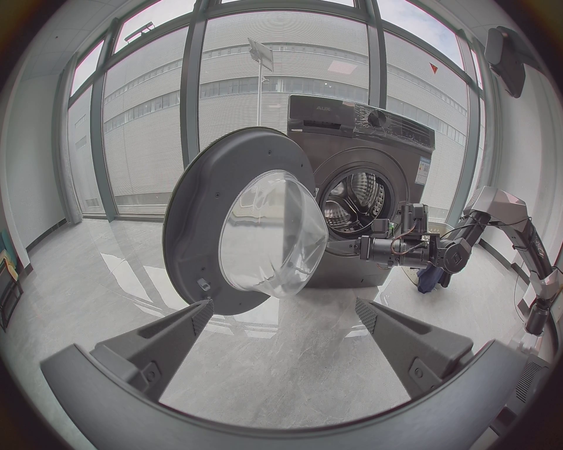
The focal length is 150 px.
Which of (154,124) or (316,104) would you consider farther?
(154,124)

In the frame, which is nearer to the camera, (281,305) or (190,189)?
(190,189)

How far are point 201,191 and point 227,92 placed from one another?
4.191 ft

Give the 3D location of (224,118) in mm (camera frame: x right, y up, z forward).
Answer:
(-456, 854, 1032)

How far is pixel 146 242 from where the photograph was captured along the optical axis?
1050mm

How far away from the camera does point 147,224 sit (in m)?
1.317

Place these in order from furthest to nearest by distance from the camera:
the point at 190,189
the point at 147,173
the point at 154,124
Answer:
the point at 147,173
the point at 154,124
the point at 190,189

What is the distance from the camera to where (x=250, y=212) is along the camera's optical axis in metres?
0.275

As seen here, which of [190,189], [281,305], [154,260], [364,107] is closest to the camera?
[190,189]

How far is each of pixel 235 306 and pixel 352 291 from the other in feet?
2.222

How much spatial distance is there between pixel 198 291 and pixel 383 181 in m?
0.660

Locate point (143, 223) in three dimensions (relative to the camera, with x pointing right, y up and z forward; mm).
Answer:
(-1548, 19, 1353)

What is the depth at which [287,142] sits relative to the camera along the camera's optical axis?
11.81 inches

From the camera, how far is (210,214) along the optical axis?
0.221 m

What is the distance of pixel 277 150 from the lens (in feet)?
0.931

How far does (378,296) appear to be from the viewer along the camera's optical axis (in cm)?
69.9

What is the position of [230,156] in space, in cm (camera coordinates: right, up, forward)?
(-7.8, 10.6, 21.6)

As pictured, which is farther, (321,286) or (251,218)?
(321,286)

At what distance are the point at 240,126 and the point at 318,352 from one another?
1.481 metres

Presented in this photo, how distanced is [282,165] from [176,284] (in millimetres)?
306

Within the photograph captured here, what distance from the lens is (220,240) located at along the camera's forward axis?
0.248 meters

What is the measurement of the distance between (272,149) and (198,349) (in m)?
0.726

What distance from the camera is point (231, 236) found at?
10.33 inches
